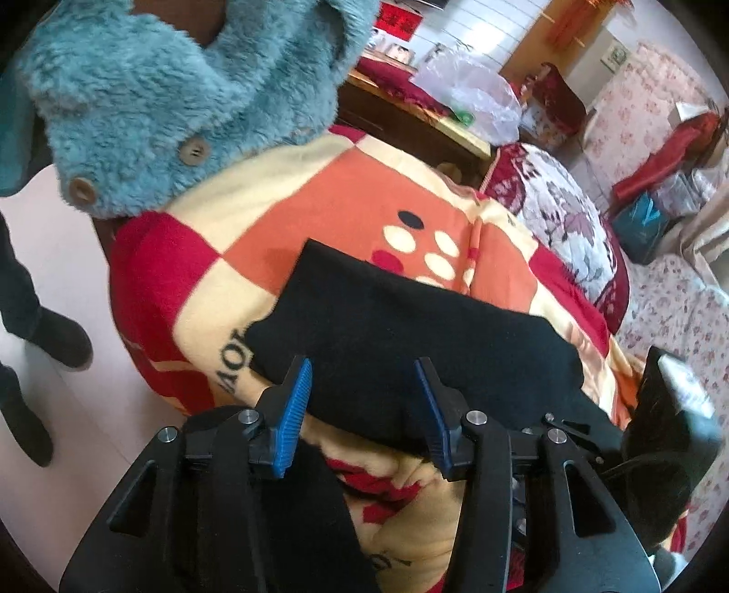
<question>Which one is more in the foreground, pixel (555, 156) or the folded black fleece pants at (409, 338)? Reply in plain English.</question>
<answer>Comparing how far pixel (555, 156) and the folded black fleece pants at (409, 338) are from the camera, the nearer is the folded black fleece pants at (409, 338).</answer>
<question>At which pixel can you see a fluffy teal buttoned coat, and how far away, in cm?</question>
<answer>(183, 90), 12.1 centimetres</answer>
